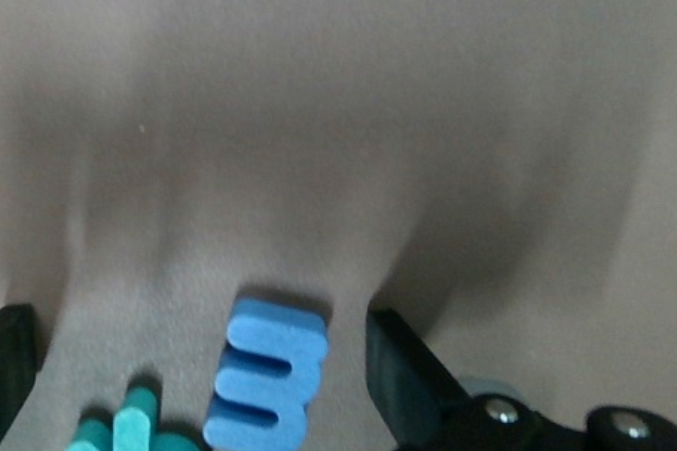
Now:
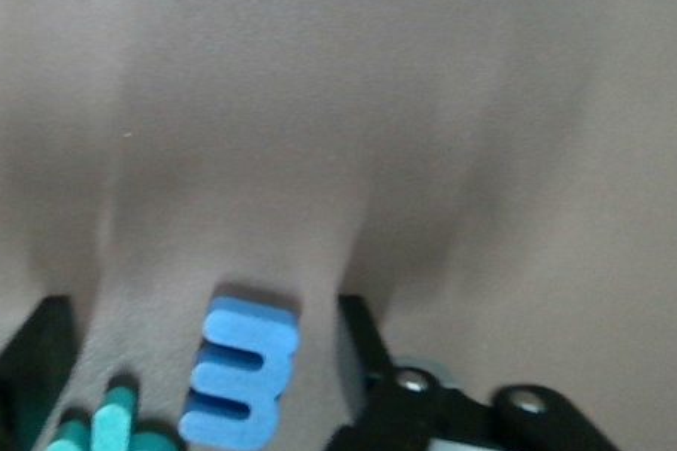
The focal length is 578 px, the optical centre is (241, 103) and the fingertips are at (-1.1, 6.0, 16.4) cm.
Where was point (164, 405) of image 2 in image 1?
[188, 408]
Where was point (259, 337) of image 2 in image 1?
[286, 343]
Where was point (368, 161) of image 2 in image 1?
[407, 154]
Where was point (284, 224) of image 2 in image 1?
[313, 223]
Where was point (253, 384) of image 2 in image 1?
[280, 392]
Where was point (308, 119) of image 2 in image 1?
[339, 109]
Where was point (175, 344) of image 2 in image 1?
[198, 347]
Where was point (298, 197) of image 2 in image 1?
[328, 194]
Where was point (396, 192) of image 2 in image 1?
[439, 189]
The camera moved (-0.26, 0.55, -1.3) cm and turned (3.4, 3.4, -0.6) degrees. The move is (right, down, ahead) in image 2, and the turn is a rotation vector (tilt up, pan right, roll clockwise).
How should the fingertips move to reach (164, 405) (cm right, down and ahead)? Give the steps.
Match in image 1: (188, 408)
Lens distortion: small
Without the rotation = (188, 408) rotated by (-3.4, -3.4, 0.6) degrees = (147, 455)
Shift in y = 455 - 405 = 50 px
Pixels from centre = 455 - 103 = 352 px
Depth = (focal length * move down - pixels from centre * move ahead) / shift = (578 * 0.55 - 352 * (-1.3)) / 50 = (317.9 - (-457.6)) / 50 = 775.5 / 50 = 15.5 cm
Right of the camera = (x - centre x) * depth / focal length = (164 - 241) * 15.5 / 578 = -2.1 cm
Down from the camera = (y - centre y) * depth / focal length = (405 - 103) * 15.5 / 578 = 8.1 cm
Offset = (right, down, depth) - fingertips = (-2.1, 8.1, 15.5) - (-1.1, 6.0, 16.4) = (-1.0, 2.1, -0.9) cm
Between the fingers? no
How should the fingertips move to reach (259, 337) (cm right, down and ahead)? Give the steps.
Match in image 1: (286, 343)
Lens distortion: small
Without the rotation = (286, 343) rotated by (-3.4, -3.4, 0.6) degrees = (250, 384)
Shift in y = 384 - 337 = 47 px
Pixels from centre = 384 - 103 = 281 px
Depth = (focal length * move down - pixels from centre * move ahead) / shift = (578 * 0.55 - 281 * (-1.3)) / 47 = (317.9 - (-365.3)) / 47 = 683.2 / 47 = 14.5 cm
Right of the camera = (x - centre x) * depth / focal length = (259 - 241) * 14.5 / 578 = 0.5 cm
Down from the camera = (y - centre y) * depth / focal length = (337 - 103) * 14.5 / 578 = 5.9 cm
Offset = (right, down, depth) - fingertips = (0.5, 5.9, 14.5) - (-1.1, 6.0, 16.4) = (1.6, -0.1, -1.9) cm
Between the fingers? yes
